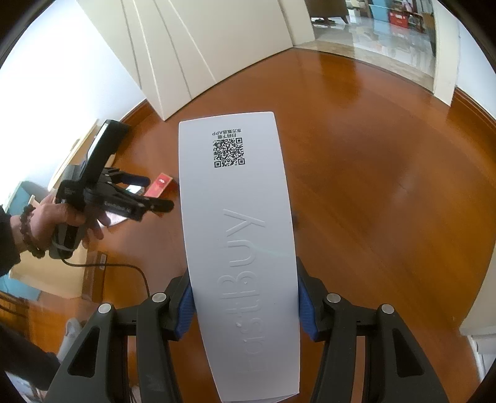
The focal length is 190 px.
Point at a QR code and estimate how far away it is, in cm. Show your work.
Location: (228, 150)
Edges: (213, 153), (243, 150)
Size in pixels = √((243 - 213)² + (153 - 150)²) = 30 px
True size ≈ 1.6 cm
Depth = focal length · true size / size in pixels = 190 · 1.6 / 30 = 10.1 cm
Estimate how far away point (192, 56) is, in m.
0.518
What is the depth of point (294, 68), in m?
0.549
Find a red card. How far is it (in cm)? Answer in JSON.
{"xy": [159, 185], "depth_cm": 39.2}
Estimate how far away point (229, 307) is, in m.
0.091
